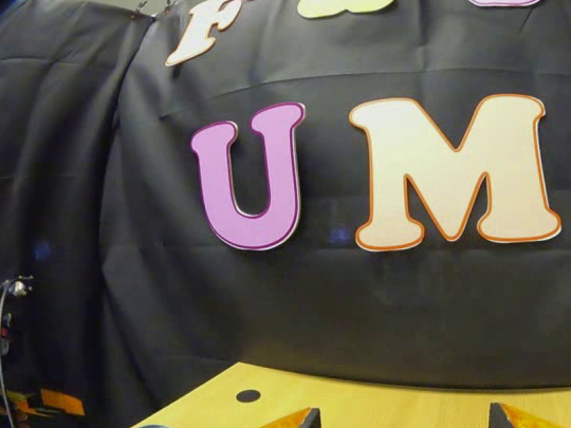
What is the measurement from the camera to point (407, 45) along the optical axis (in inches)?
22.71

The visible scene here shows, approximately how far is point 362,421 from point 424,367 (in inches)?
6.84

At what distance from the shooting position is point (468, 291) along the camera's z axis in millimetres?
500

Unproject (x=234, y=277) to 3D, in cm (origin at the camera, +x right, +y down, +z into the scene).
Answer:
(-11.5, 14.8, 71.8)

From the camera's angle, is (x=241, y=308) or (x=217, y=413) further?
(x=241, y=308)

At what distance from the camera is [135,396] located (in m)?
0.81

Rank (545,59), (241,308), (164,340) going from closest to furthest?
(545,59)
(241,308)
(164,340)

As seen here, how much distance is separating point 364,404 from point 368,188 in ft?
1.51

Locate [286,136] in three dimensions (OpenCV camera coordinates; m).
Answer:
(-0.006, -0.164, 0.629)

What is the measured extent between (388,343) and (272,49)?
76.6 cm

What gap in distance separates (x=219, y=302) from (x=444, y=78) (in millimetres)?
704

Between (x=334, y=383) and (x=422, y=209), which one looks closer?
(x=422, y=209)

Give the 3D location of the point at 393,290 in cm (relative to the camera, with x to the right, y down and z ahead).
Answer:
(19.0, 15.4, 56.3)

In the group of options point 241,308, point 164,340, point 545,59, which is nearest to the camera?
point 545,59

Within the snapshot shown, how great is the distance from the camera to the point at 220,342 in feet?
2.52

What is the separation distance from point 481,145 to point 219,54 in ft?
2.21

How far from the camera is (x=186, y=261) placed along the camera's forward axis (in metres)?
0.78

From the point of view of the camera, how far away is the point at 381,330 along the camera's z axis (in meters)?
0.58

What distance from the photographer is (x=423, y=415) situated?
1.497 ft

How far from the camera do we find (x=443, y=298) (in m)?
0.52

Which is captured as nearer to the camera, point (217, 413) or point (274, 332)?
point (217, 413)

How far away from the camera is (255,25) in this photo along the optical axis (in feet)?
2.44

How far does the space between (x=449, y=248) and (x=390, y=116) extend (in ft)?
0.96
